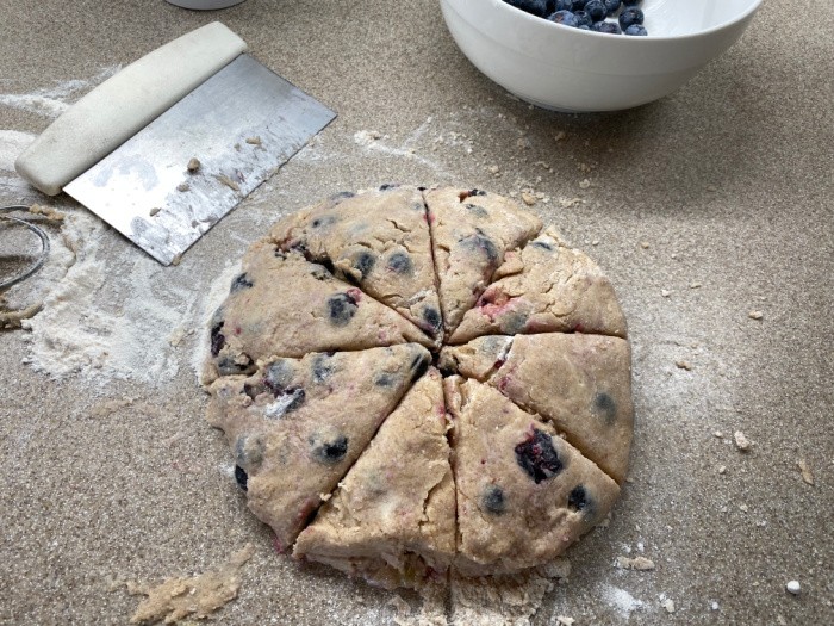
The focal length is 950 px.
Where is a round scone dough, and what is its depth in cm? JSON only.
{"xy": [421, 385], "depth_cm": 40.5}
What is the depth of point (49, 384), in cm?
45.0
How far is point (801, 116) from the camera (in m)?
0.583
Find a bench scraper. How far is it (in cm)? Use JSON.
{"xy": [174, 134], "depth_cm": 53.0}
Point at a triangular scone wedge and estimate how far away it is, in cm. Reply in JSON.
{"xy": [297, 314], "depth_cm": 42.1}
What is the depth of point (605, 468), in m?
0.415
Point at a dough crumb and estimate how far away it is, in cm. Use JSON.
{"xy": [191, 593], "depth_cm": 40.1}
